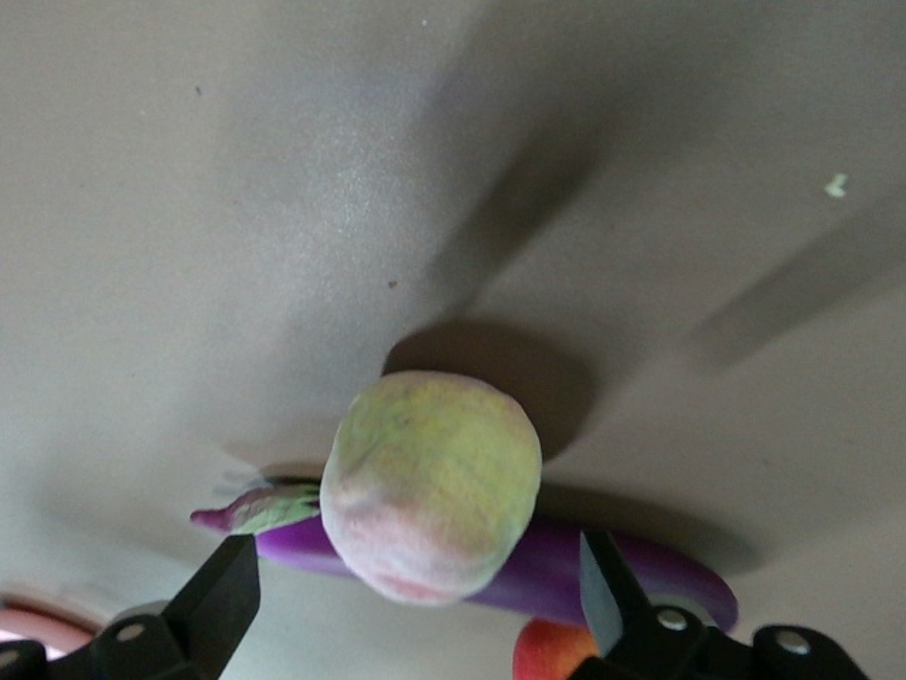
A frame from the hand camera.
Is the closest approach of the TCP's axis to the fruit at 432,480 within 3.2 centimeters? Return a boolean. True
What is the projected distance from the fingertips to the red apple at 552,650 along the approach direction? 8 centimeters
what in-plane offset gets the end effector aligned with the red apple at 552,650 in the wrist cam view Right 6 centimeters, down 9 centimeters
